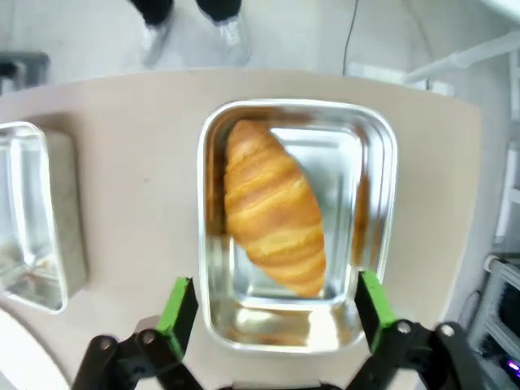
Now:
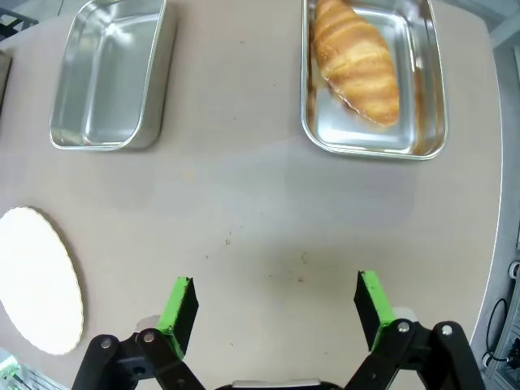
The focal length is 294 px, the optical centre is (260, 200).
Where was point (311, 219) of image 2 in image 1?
[236, 356]
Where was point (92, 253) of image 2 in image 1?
[62, 352]
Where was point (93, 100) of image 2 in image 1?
[22, 226]
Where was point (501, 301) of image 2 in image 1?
[476, 292]
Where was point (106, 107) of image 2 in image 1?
[36, 236]
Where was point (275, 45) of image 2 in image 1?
[184, 187]
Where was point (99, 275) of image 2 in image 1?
[73, 366]
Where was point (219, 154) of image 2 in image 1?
[145, 301]
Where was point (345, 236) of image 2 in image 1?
[268, 367]
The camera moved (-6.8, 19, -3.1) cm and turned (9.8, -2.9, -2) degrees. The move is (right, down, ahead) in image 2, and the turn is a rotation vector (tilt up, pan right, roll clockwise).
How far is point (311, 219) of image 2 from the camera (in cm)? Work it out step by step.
In image 1: (236, 356)
Lens distortion: too large to triangulate
Estimated depth ≈ 28.0 cm
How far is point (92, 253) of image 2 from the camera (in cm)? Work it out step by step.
In image 1: (62, 352)
Lens distortion: too large to triangulate
Estimated depth ≈ 31.3 cm
